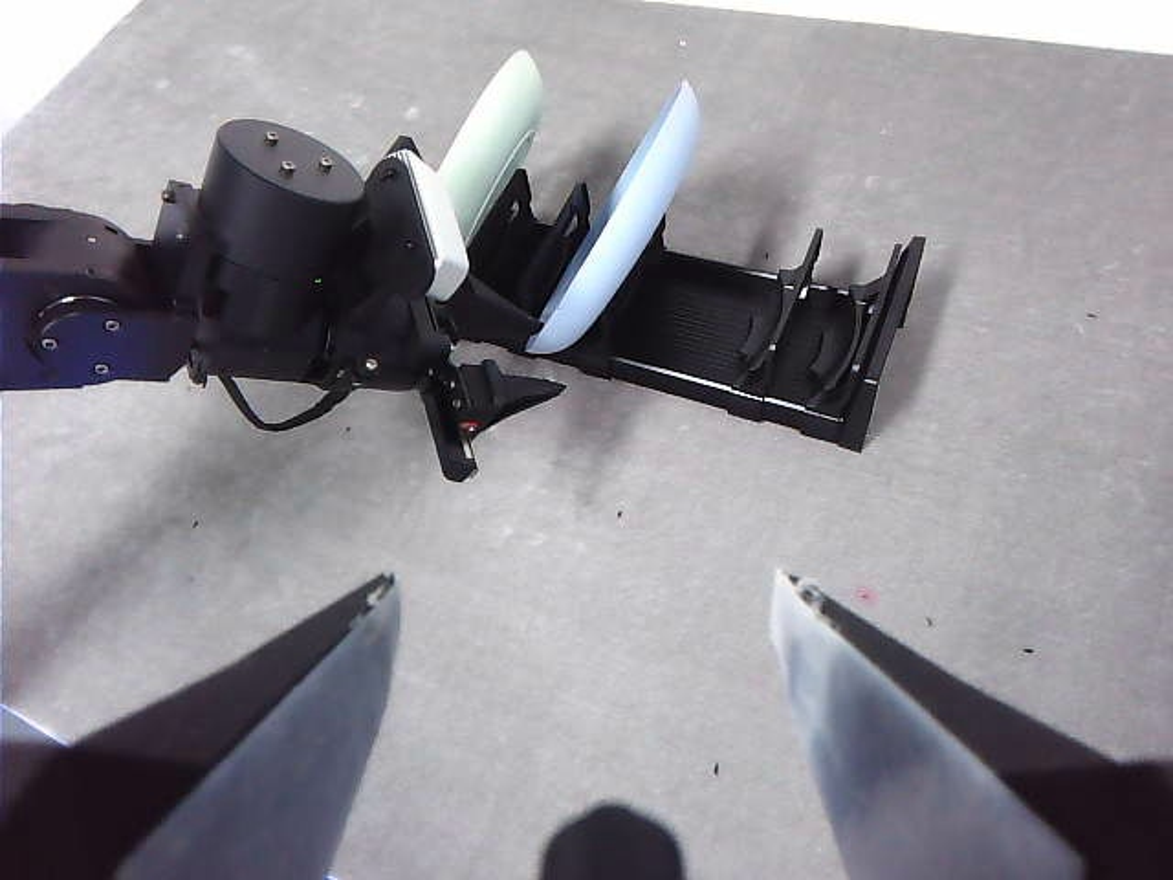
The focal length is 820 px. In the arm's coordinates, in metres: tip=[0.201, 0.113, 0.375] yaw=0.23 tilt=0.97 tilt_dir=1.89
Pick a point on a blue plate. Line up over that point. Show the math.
Blue plate: at (633, 202)
Going straight down, the gripper lands at: (682, 873)
Error right in the image: about -0.006 m
Error up in the image: about 0.300 m
Image right, in the arm's axes = (cos(yaw), sin(yaw)) = (cos(0.23), sin(0.23)) = (0.974, 0.228)
Image up, in the arm's axes = (-sin(yaw), cos(yaw)) = (-0.228, 0.974)
Move = error right * image right + error up * image up = -0.006 * (0.974, 0.228) + 0.300 * (-0.228, 0.974) = (-0.074, 0.291) m
New position = tip + move = (0.201, 0.113) + (-0.074, 0.291) = (0.127, 0.404) m
Distance to move = sqrt((-0.074)^2 + 0.291^2) = 0.300 m
Lined up already (within 0.02 m)? 0.300 >= 0.02, so no
